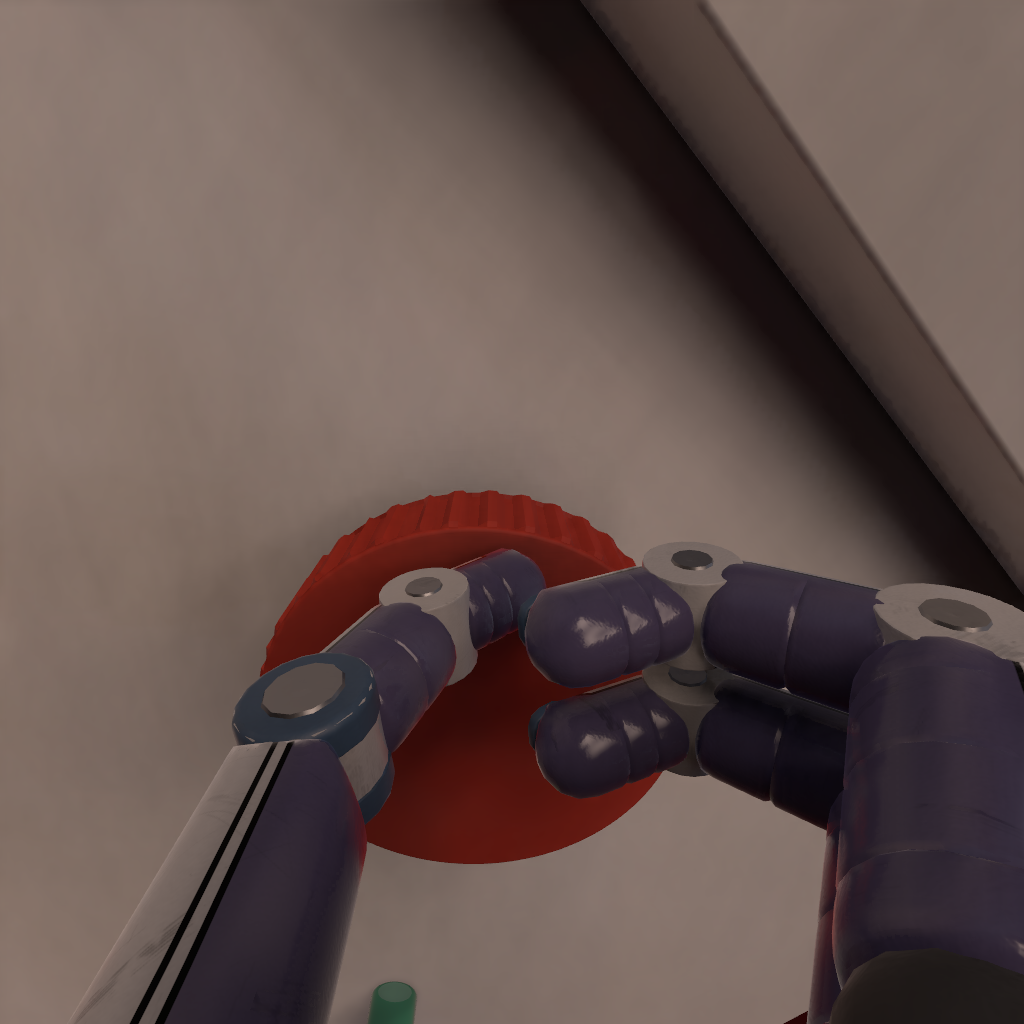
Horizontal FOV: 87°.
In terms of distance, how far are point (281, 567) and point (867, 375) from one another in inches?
9.35

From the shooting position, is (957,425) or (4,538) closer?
(957,425)

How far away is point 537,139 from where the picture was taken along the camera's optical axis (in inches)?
6.64

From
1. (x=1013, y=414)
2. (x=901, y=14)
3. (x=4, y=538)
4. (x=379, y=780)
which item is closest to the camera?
(x=379, y=780)

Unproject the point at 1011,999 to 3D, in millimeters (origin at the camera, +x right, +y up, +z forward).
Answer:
(30, -29, 32)

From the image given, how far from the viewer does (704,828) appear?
0.940 feet

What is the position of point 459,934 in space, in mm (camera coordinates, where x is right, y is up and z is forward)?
(-31, -249, 314)

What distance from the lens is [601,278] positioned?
0.604ft

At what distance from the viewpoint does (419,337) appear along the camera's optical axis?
0.622 feet

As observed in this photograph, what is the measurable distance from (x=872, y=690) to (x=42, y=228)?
9.90 inches

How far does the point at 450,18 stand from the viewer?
6.17 inches

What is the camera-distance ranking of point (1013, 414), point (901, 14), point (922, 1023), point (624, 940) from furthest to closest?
point (624, 940) → point (1013, 414) → point (901, 14) → point (922, 1023)

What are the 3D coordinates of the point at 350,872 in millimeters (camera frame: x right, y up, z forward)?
(-19, -42, 62)

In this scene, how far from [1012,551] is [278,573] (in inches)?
11.59

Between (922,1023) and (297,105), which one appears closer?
(922,1023)

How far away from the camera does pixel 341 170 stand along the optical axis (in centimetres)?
17.0

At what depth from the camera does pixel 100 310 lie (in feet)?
0.601

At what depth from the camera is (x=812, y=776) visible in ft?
0.260

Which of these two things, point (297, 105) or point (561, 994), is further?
point (561, 994)

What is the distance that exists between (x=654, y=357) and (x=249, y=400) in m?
0.149

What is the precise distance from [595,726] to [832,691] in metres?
0.035

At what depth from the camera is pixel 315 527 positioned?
0.707 ft

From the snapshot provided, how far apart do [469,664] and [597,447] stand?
0.119 meters
